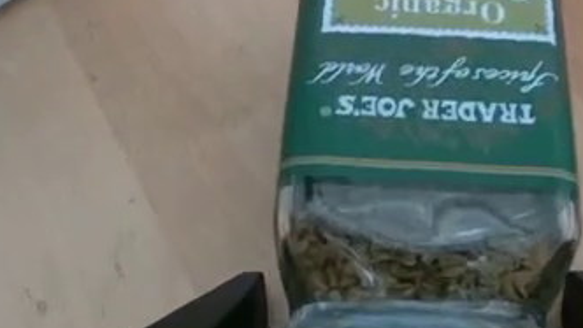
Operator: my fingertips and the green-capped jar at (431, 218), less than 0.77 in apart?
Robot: nope
